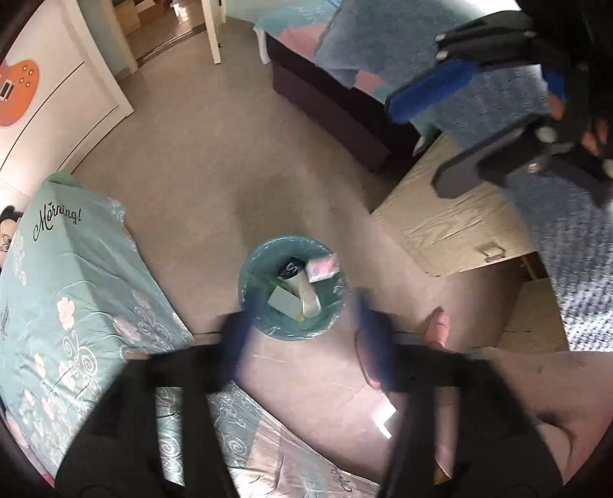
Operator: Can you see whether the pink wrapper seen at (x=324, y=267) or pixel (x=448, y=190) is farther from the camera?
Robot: the pink wrapper seen at (x=324, y=267)
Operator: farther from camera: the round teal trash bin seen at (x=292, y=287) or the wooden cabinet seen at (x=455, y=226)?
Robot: the round teal trash bin
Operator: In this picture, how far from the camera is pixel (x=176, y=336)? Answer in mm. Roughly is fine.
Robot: approximately 527 mm
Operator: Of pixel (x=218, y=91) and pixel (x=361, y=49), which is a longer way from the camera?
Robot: pixel (x=218, y=91)
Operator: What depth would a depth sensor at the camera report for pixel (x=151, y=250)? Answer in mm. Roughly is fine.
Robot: approximately 752 mm
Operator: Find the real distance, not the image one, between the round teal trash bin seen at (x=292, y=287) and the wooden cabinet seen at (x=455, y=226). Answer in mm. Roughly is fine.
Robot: approximately 484 mm
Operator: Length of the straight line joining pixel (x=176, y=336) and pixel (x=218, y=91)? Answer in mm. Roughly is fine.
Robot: approximately 1126 mm
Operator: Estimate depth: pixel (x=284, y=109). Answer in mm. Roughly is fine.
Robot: approximately 969 mm
